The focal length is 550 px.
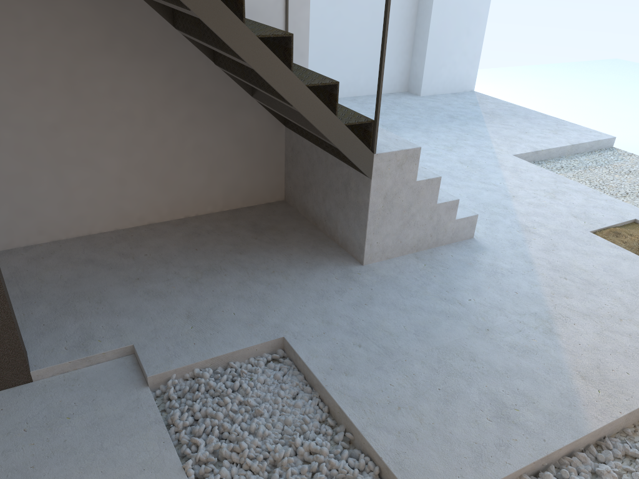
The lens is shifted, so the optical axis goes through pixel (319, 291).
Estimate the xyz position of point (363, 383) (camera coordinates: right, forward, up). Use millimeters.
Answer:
(206, 2581, -433)

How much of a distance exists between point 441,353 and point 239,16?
6.09 feet

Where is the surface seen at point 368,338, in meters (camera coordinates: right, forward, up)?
(0.26, 2.88, -0.24)

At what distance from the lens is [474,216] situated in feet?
12.5

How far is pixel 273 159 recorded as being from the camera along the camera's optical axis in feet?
13.5

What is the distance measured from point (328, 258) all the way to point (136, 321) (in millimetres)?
1279

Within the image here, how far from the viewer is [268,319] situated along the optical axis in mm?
2988

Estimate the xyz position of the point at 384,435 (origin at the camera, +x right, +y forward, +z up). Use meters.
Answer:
(0.27, 2.32, -0.61)

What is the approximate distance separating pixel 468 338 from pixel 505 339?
0.65 feet

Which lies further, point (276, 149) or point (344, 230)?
point (276, 149)

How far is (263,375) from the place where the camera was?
2707mm

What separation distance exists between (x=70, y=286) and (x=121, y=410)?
1065mm

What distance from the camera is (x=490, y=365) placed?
2.73 meters

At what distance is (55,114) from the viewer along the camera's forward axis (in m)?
3.27

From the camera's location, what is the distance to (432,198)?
3.53 meters

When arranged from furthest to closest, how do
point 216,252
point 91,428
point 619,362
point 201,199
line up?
1. point 201,199
2. point 216,252
3. point 619,362
4. point 91,428

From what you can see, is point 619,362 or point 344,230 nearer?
point 619,362

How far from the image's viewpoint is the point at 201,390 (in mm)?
2566

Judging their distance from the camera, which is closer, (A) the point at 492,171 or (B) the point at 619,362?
(B) the point at 619,362

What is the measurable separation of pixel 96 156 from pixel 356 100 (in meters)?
4.44

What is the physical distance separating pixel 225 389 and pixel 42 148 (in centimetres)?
196

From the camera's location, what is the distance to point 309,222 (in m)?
4.02

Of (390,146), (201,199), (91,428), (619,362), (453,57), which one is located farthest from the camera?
(453,57)
